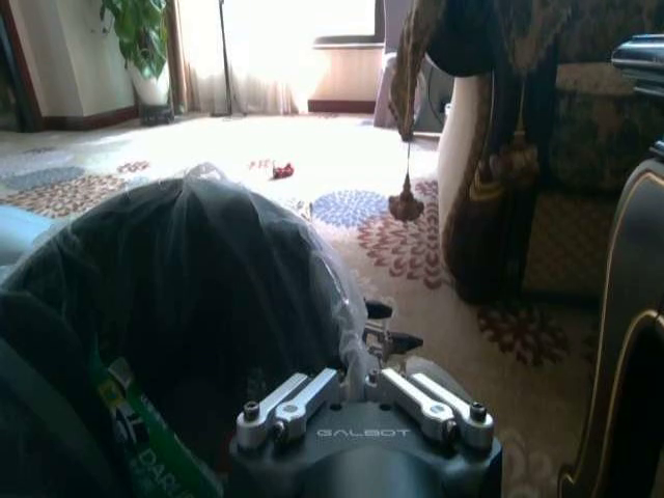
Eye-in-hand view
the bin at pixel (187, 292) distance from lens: 0.23 metres
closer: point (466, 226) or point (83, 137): Point (466, 226)
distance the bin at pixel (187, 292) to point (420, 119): 2.47 metres
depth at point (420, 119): 2.46 metres
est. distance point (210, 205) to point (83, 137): 3.30 metres
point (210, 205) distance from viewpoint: 0.21 metres
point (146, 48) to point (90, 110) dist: 0.69 metres
